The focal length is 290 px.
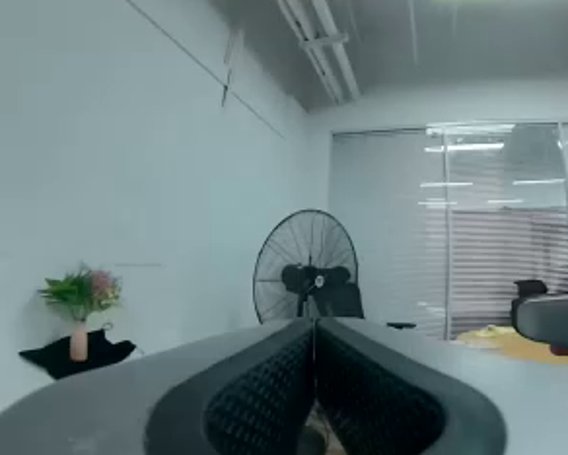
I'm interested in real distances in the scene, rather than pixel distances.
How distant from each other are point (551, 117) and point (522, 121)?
0.965ft

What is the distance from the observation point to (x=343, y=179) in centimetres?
265.3

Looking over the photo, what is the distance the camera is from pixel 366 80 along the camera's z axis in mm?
2616

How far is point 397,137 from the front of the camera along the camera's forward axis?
247.7 cm

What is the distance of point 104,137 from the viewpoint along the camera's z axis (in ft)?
3.257

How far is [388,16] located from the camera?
7.849ft

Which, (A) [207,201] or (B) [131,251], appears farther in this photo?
(A) [207,201]

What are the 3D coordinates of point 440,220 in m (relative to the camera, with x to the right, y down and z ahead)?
(1.304, -0.026, 2.272)

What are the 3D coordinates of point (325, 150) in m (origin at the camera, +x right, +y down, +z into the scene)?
(0.400, -0.733, 2.718)

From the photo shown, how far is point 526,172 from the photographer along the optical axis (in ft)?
6.556

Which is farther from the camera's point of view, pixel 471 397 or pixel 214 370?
pixel 214 370

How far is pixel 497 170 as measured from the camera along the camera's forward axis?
210.2cm

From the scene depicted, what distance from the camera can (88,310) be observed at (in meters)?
0.881

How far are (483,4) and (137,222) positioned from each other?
11.629 ft

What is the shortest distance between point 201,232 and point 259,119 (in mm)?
972

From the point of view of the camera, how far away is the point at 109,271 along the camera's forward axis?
107.3 cm

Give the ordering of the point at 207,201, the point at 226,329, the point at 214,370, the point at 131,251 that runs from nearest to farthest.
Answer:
the point at 214,370 < the point at 131,251 < the point at 207,201 < the point at 226,329

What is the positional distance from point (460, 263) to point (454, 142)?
1049mm

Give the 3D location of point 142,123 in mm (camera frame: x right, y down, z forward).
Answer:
(-613, -428, 1148)

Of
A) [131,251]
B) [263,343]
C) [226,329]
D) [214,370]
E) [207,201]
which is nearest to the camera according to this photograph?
[214,370]

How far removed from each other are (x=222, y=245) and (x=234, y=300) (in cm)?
37.1

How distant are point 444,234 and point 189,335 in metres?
2.016

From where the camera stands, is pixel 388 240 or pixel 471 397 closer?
pixel 471 397
